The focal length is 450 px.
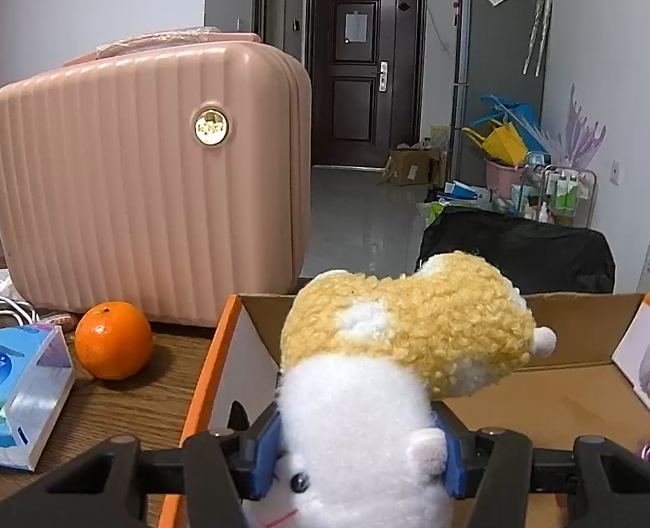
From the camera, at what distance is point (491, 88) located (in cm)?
254.4

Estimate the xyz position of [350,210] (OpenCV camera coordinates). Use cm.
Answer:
(18.8, -39.8, 338.8)

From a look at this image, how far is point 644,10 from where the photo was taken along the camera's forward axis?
3.701 feet

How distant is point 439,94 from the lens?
4242 mm

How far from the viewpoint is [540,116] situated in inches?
99.39

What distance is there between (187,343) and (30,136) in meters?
0.233

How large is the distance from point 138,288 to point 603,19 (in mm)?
2079

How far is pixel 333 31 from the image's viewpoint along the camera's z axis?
13.728ft

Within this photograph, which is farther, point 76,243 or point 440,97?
point 440,97

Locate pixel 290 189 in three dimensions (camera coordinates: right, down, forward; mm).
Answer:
(-28, -60, 362)

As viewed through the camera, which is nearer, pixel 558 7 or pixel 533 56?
pixel 558 7

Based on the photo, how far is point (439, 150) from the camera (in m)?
4.049

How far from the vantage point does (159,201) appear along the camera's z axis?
1.084 ft

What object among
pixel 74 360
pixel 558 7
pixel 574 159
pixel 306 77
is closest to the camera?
pixel 74 360

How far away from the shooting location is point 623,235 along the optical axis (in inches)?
54.76

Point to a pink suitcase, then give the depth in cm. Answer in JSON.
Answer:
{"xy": [150, 180], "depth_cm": 32.5}

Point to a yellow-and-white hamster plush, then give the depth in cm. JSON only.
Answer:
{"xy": [392, 356], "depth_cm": 14.5}

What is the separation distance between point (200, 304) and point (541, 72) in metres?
2.807

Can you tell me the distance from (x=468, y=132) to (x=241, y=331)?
2517 millimetres
